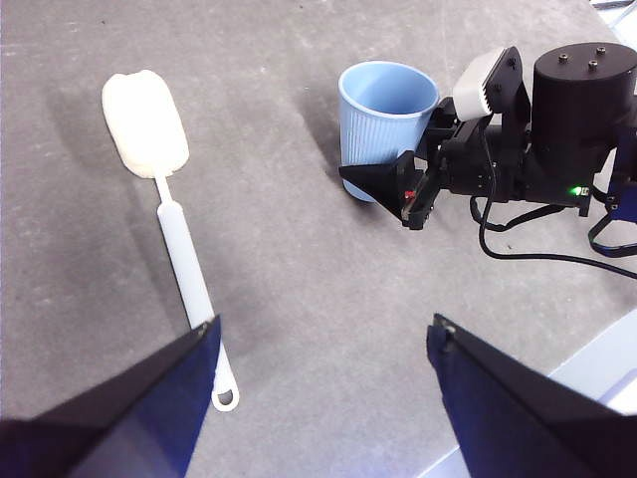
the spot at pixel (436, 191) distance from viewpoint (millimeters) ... 369
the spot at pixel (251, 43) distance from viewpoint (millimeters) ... 497
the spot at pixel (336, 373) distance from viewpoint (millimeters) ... 370
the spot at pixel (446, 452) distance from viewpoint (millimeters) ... 374
